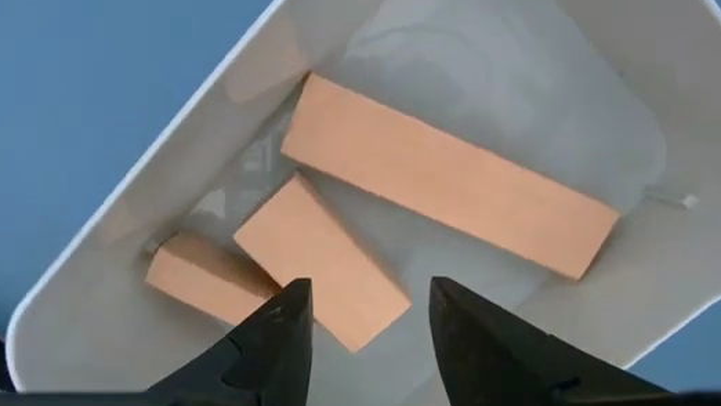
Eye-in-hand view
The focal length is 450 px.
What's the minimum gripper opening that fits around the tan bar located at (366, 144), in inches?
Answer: Around 1.1 in
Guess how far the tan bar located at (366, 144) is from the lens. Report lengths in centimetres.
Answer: Around 15.0 cm
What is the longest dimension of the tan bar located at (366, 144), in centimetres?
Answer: Around 11.6 cm
